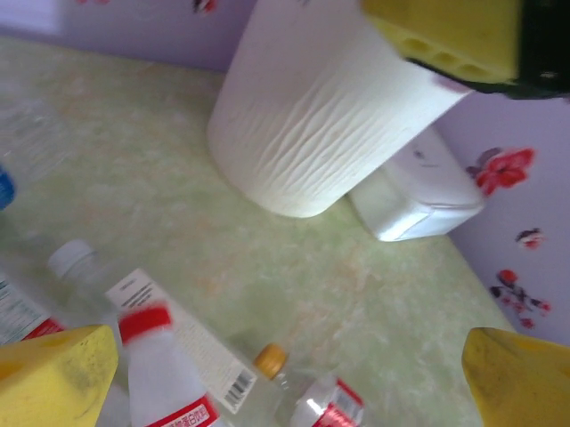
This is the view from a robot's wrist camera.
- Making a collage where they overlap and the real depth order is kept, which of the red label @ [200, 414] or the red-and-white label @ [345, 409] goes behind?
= the red-and-white label
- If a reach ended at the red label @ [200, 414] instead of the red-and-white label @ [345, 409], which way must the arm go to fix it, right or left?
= right
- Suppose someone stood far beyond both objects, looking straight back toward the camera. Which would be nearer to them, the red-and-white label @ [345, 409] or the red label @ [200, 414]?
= the red-and-white label
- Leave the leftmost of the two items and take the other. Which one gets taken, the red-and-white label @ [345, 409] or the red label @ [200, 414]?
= the red-and-white label
